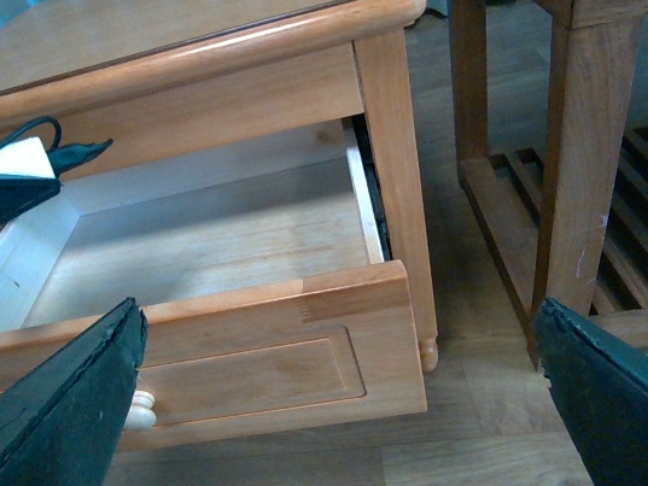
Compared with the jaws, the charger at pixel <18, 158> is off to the left.
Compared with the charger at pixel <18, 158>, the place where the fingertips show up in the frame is lower.
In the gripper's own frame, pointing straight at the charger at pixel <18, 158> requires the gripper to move down.
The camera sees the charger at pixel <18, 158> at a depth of 27.8 centimetres.
